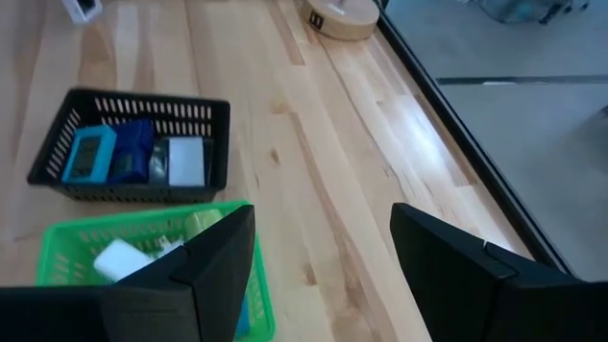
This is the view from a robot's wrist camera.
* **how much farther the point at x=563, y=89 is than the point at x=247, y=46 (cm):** 194.3
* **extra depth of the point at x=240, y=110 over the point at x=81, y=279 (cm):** 15.5
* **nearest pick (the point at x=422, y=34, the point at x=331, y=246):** point at x=331, y=246
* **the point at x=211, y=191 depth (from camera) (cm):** 27.8
